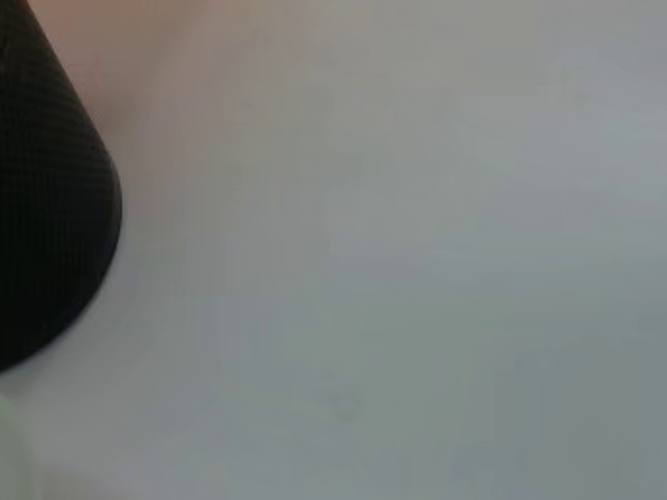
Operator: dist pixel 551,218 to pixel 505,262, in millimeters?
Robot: Just about 15 millimeters.
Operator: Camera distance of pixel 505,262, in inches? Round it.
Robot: Close to 10 inches.
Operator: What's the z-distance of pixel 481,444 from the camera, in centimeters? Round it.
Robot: Roughly 23 centimeters from the viewpoint.
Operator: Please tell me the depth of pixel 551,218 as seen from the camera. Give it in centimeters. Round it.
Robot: Close to 26 centimeters.
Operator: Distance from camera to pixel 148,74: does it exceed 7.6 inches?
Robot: yes
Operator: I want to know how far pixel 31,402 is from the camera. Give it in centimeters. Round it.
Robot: Somewhere near 25 centimeters.
